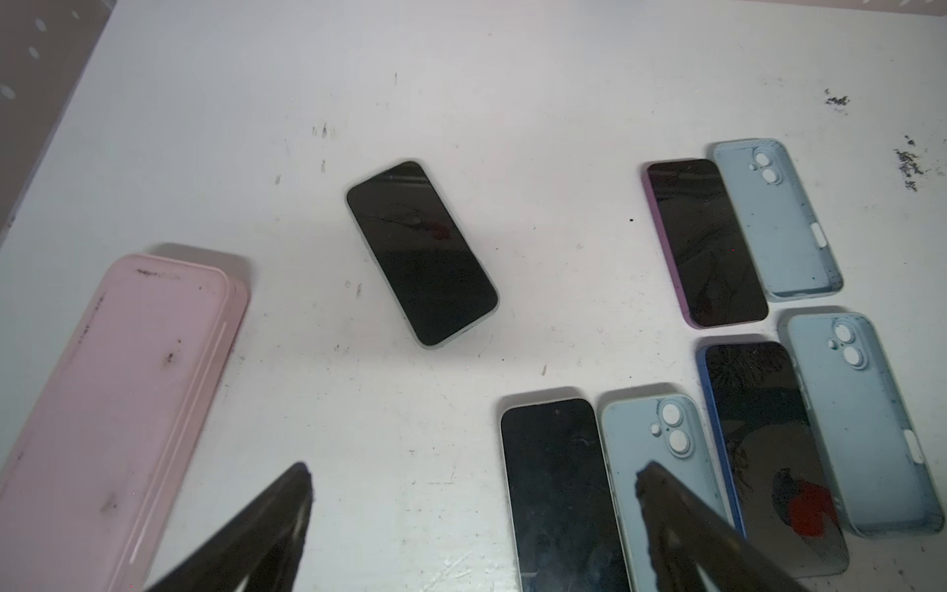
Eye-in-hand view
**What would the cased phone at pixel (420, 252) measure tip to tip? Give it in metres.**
around 0.147 m

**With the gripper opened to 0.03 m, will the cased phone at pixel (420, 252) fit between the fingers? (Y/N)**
N

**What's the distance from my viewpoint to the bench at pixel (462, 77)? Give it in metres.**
around 0.342 m

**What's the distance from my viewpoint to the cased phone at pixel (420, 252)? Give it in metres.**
around 0.270 m

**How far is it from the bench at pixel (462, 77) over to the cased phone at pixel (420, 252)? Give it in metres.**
around 0.193 m

